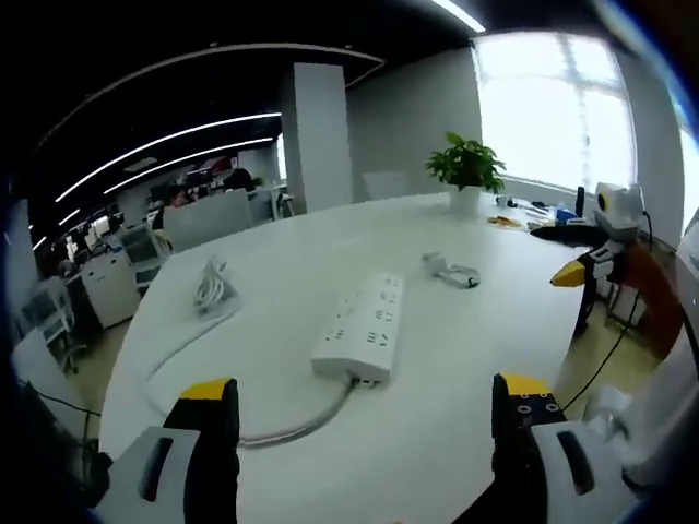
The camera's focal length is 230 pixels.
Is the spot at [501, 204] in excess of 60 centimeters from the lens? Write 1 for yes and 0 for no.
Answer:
1
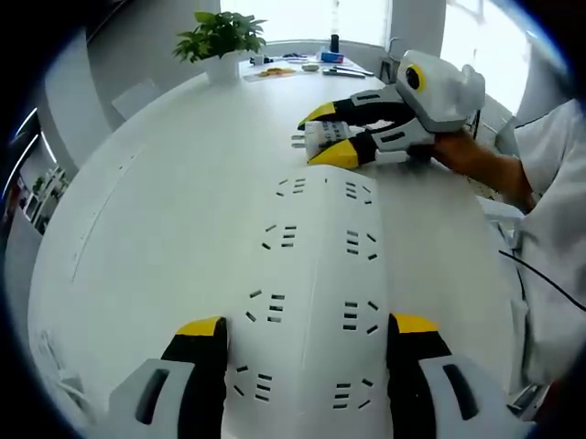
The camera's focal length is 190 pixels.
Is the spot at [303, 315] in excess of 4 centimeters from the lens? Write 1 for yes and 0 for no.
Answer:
1
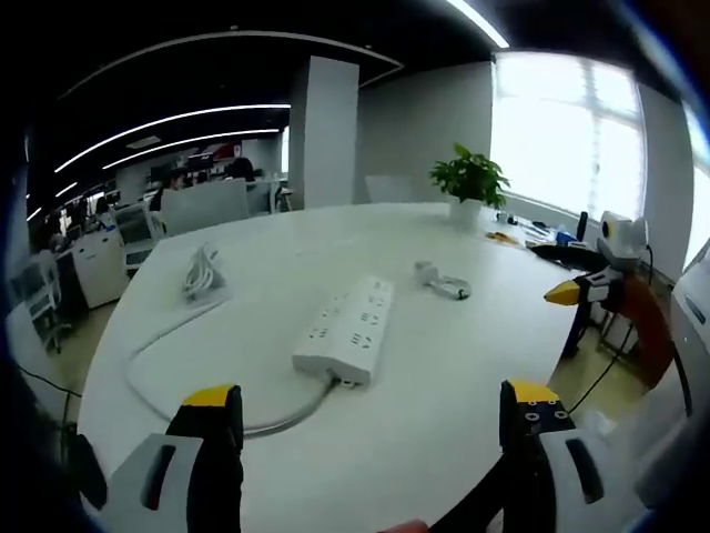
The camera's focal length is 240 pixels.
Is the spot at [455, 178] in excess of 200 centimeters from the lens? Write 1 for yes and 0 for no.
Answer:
0
